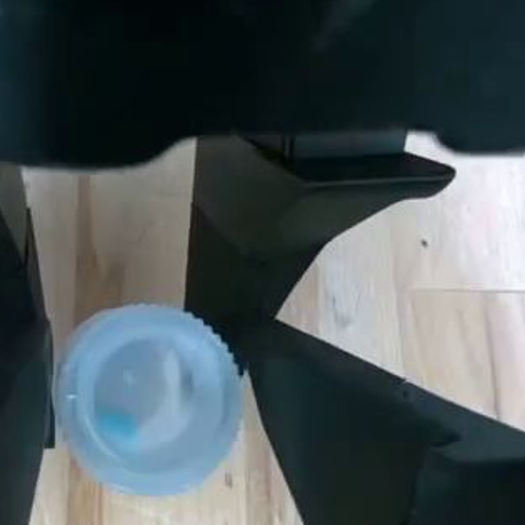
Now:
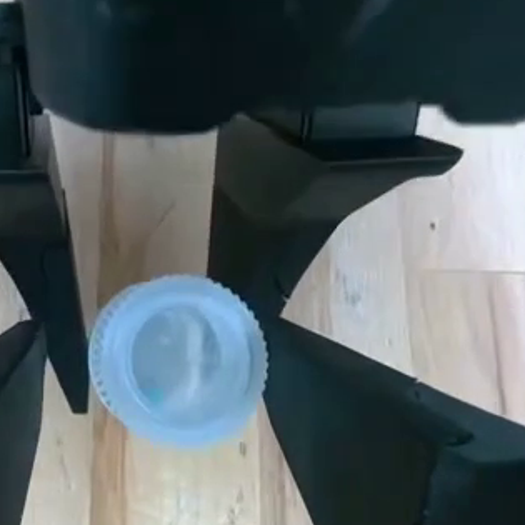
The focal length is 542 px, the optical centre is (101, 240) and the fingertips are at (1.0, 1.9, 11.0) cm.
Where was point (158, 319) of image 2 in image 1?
[124, 352]
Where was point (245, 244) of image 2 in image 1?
[226, 266]
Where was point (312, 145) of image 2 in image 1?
[295, 164]
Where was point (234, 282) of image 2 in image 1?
[211, 308]
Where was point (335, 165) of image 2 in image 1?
[320, 186]
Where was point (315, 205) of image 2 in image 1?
[299, 227]
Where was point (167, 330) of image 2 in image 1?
[133, 366]
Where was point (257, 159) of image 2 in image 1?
[237, 178]
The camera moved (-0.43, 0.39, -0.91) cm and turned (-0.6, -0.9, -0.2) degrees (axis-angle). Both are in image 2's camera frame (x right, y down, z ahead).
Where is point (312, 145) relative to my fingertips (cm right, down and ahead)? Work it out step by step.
In image 1: (295, 164)
Lens distortion: small
Without the rotation = (295, 164) rotated by (0.6, 0.9, 0.2) degrees = (305, 158)
Shift in y = 158 - 145 = 13 px
Pixels from centre = 158 - 240 = -82 px
Depth = (focal length × move down - pixels from centre × move ahead) / shift = (542 × 0.39 - (-82) × (-0.91)) / 13 = (211.38 - 74.62) / 13 = 136.76 / 13 = 10.5 cm
Right of the camera = (x - centre x) × depth / focal length = (312 - 101) × 10.5 / 542 = 4.1 cm
Down from the camera = (y - centre y) × depth / focal length = (145 - 240) × 10.5 / 542 = -1.8 cm
From the fingertips = (right, down, depth) - fingertips = (4.1, -1.8, 10.5) - (1.0, 1.9, 11.0) = (3.1, -3.7, -0.5) cm
Between the fingers? no
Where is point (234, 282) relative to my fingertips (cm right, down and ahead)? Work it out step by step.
In image 1: (211, 308)
Lens distortion: small
Without the rotation = (211, 308) rotated by (0.6, 0.9, 0.2) degrees = (220, 303)
Shift in y = 303 - 282 = 21 px
Pixels from centre = 303 - 240 = 63 px
Depth = (focal length × move down - pixels from centre × move ahead) / shift = (542 × 0.39 - 63 × (-0.91)) / 21 = (211.38 - (-57.33)) / 21 = 268.71 / 21 = 12.8 cm
Right of the camera = (x - centre x) × depth / focal length = (234 - 101) × 12.8 / 542 = 3.1 cm
Down from the camera = (y - centre y) × depth / focal length = (282 - 240) × 12.8 / 542 = 1.0 cm
From the fingertips = (right, down, depth) - fingertips = (3.1, 1.0, 12.8) - (1.0, 1.9, 11.0) = (2.1, -0.9, 1.8) cm
Between the fingers? no
